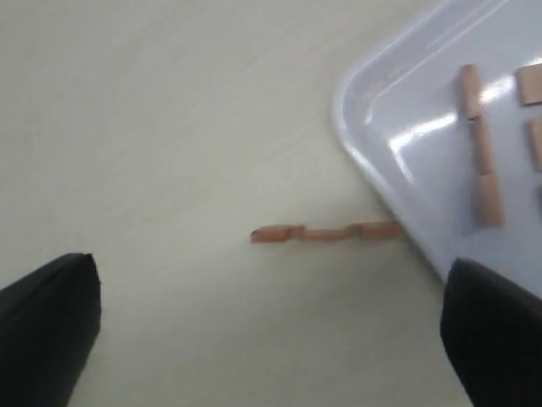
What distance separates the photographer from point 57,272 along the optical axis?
10.2 cm

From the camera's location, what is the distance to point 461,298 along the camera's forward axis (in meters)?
0.110

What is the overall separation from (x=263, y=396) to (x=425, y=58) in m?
0.199

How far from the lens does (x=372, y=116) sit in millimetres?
240

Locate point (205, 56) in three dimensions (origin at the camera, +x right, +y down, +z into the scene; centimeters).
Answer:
(-3.8, -8.6, 26.8)

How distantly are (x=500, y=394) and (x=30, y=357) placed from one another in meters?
0.093

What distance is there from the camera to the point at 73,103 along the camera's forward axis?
0.969 feet

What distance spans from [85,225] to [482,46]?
24.7 cm

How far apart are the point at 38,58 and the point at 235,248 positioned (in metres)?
0.182

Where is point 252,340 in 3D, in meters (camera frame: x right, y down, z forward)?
(-0.010, 0.077, 0.264)

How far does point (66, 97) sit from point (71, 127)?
0.77 inches

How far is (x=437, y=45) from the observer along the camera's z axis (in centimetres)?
23.0

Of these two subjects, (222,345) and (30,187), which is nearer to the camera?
(222,345)

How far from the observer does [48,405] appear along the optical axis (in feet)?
0.326

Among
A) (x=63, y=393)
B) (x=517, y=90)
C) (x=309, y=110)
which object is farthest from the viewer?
(x=309, y=110)

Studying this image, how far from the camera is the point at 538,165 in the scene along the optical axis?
0.218m

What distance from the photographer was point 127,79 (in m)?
0.284

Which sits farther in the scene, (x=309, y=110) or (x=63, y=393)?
(x=309, y=110)

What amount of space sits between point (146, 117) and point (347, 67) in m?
0.123

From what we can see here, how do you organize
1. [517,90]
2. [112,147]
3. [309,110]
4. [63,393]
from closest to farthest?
[63,393], [517,90], [309,110], [112,147]

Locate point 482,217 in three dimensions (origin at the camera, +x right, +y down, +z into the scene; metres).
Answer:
(0.103, 0.007, 0.227)

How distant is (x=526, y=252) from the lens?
0.222m

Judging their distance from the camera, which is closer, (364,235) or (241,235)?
(364,235)
